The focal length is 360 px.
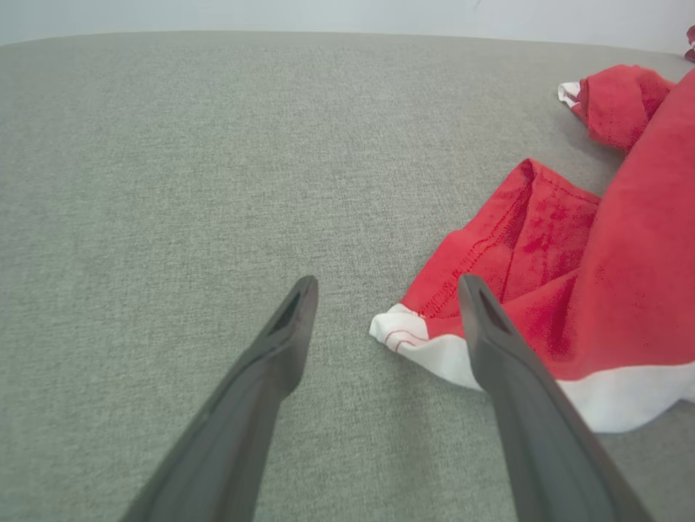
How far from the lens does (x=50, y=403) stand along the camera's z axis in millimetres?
131

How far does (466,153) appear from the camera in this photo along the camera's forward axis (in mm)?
216

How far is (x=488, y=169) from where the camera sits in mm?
207

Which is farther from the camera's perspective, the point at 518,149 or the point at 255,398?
the point at 518,149

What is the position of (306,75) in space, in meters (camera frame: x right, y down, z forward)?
(-0.031, -0.143, 0.279)

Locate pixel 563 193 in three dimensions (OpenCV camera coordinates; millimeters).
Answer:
(116, -36, 178)

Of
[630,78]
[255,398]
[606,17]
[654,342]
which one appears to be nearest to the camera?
[255,398]

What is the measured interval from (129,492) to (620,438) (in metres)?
0.186

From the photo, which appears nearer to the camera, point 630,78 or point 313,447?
point 313,447

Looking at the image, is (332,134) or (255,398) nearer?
(255,398)

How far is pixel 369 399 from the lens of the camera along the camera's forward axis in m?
0.133

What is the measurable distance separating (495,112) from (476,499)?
0.795ft

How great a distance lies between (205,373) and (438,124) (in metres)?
0.202

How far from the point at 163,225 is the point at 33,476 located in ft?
0.360

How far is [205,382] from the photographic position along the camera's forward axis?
0.137 meters

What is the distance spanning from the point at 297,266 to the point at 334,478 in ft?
0.292

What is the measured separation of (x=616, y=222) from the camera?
14.1 centimetres

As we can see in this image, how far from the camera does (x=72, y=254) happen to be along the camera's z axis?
169 millimetres

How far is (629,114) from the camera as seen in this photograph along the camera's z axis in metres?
0.198

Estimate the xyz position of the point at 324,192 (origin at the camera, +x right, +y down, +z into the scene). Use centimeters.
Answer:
(-1.2, -3.7, 19.3)

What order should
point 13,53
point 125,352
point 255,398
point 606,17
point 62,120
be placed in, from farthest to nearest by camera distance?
point 606,17 → point 13,53 → point 62,120 → point 125,352 → point 255,398

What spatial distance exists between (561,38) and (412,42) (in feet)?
1.336

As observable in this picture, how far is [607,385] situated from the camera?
4.45 inches
